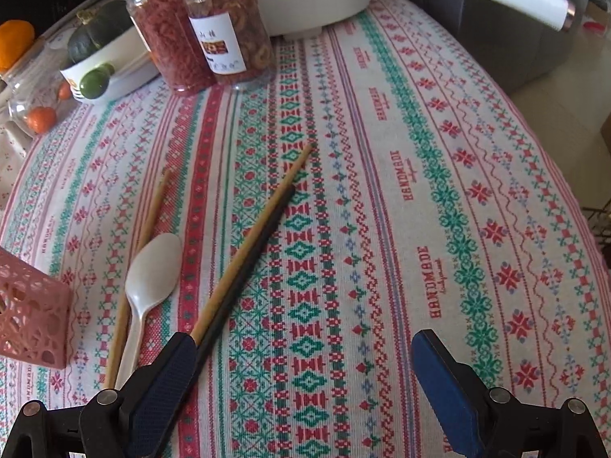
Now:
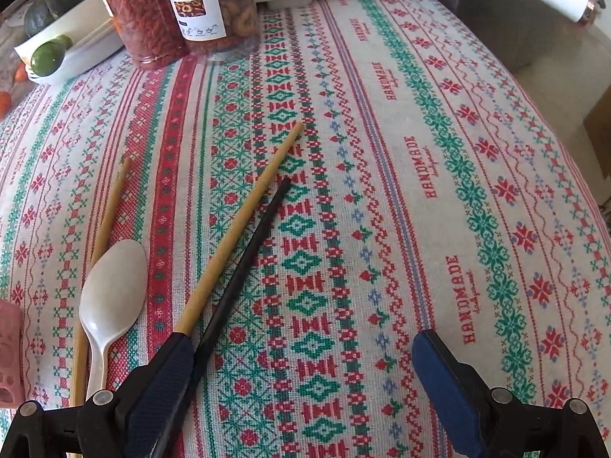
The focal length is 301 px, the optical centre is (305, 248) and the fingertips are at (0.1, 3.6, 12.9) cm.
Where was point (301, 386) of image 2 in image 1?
[293, 344]
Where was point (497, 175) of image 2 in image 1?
[471, 180]
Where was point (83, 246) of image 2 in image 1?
[129, 238]
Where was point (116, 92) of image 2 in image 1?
[155, 115]
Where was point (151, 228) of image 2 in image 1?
[186, 224]
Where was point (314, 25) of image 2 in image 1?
[322, 55]
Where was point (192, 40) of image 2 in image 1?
[218, 73]
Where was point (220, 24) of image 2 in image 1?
[240, 61]
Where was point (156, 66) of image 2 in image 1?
[189, 93]
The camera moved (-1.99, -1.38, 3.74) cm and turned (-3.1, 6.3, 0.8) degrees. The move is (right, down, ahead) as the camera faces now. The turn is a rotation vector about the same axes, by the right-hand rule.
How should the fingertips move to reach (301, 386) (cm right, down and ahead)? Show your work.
Match in image 1: (293, 344)
Lens distortion: too large to triangulate
Depth ≈ 11.1 cm
Right of the camera ≈ -0.2 cm
Down from the camera ≈ 5.5 cm
From the fingertips = (right, down, depth) − fingertips = (-0.2, 5.5, 11.1) − (0.1, 3.6, 12.9) = (-0.3, 1.9, -1.8) cm
Would closing now pinch that exact spot? maybe
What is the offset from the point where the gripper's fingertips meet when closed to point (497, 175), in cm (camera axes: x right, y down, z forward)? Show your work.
Match in image 1: (471, 180)
Lens distortion: too large to triangulate
Depth ≈ 14.0 cm
Right of the camera ≈ 10.7 cm
Down from the camera ≈ -4.0 cm
From the fingertips = (right, down, depth) − fingertips = (10.7, -4.0, 14.0) − (0.1, 3.6, 12.9) = (10.6, -7.6, 1.1) cm
Would closing now pinch that exact spot? no
